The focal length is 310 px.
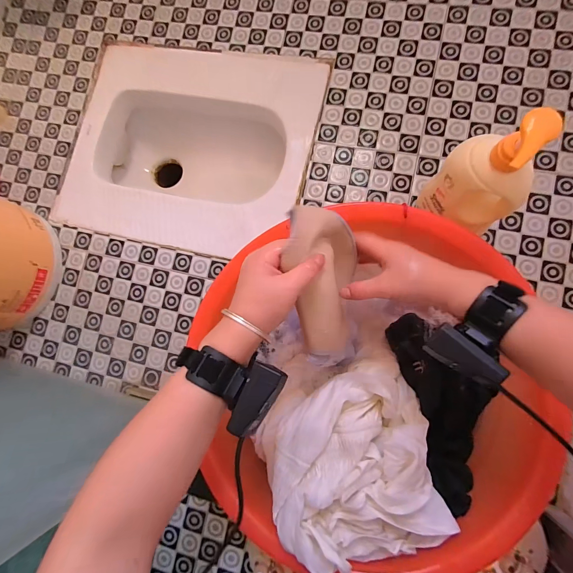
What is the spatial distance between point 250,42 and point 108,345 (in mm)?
659

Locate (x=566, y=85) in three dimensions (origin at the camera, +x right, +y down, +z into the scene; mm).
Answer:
(475, -341, 534)

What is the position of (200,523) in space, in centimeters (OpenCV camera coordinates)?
(-14.2, 39.3, 52.1)

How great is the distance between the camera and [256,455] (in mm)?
459

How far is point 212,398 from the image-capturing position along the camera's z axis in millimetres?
300

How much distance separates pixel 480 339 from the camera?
29.7cm

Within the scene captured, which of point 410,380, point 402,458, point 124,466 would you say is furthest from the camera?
point 410,380

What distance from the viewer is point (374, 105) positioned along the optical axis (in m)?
0.582

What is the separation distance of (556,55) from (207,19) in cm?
65.1

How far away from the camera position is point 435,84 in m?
0.567

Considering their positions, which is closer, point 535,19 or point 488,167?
point 488,167

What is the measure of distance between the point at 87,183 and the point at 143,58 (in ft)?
0.925

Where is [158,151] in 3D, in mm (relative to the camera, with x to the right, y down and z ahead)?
(-321, -339, 790)

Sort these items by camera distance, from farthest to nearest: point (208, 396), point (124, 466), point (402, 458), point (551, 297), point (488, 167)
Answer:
point (551, 297) > point (402, 458) > point (488, 167) > point (208, 396) > point (124, 466)

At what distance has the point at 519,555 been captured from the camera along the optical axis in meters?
0.403

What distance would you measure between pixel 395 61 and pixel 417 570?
0.777 meters

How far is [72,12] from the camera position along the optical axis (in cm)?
67.8

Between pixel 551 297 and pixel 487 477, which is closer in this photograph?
pixel 487 477

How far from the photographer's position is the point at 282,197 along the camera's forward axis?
0.593 meters

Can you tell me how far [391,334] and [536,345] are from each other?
0.726 feet

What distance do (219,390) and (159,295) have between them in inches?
14.33

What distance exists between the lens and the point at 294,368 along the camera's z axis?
0.507 m

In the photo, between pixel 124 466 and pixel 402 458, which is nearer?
pixel 124 466
